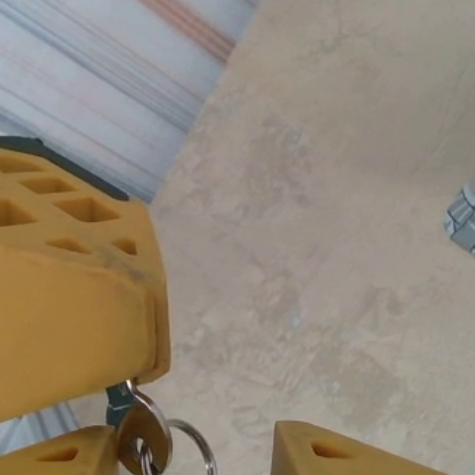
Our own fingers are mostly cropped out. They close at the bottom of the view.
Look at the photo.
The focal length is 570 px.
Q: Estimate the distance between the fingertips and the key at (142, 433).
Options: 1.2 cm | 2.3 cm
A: 1.2 cm
